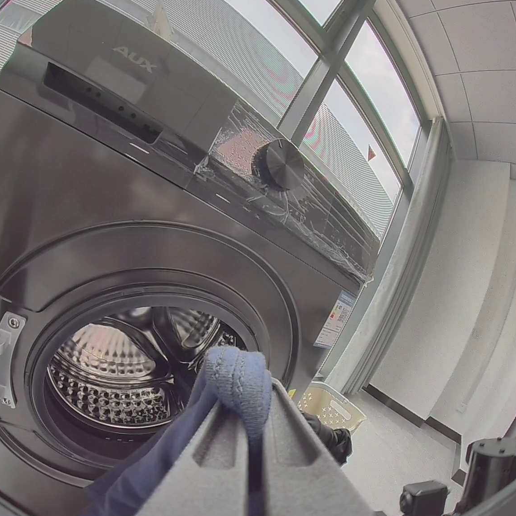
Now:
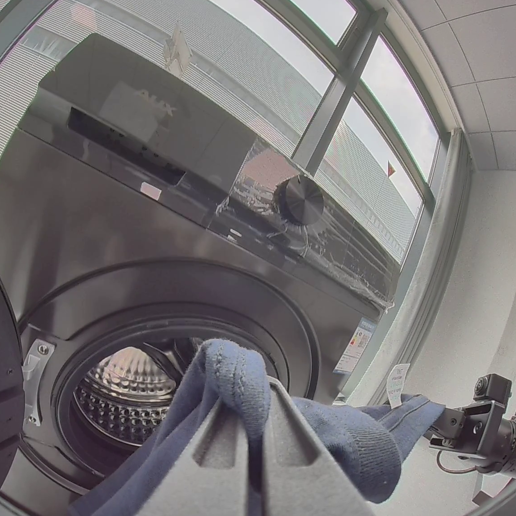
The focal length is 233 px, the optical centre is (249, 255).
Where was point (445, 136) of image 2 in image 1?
[426, 124]
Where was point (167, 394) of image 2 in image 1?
[147, 375]
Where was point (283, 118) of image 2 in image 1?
[263, 100]
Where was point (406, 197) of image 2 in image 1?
[384, 183]
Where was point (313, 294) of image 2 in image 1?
[294, 263]
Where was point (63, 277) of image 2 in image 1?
[35, 241]
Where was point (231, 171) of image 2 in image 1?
[210, 131]
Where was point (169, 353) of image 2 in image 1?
[148, 333]
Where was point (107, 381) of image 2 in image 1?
[85, 364]
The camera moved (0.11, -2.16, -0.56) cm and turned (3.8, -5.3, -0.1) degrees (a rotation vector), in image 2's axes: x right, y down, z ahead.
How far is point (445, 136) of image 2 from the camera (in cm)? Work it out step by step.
Match in image 1: (426, 124)
Lens distortion: too large to triangulate
Depth by eye ≈ 181.0 cm
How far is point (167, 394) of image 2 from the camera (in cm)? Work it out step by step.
Match in image 1: (147, 375)
Lens distortion: too large to triangulate
Depth by eye ≈ 55.3 cm
